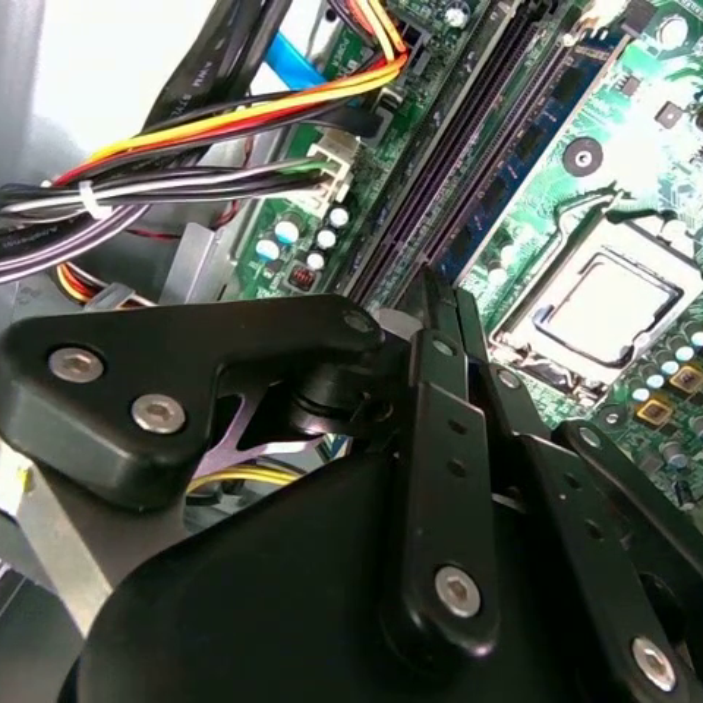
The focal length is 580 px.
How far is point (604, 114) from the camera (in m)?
0.169
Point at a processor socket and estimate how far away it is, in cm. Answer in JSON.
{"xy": [607, 293], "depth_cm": 19.6}
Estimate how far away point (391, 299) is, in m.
0.203
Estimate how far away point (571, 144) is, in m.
0.174
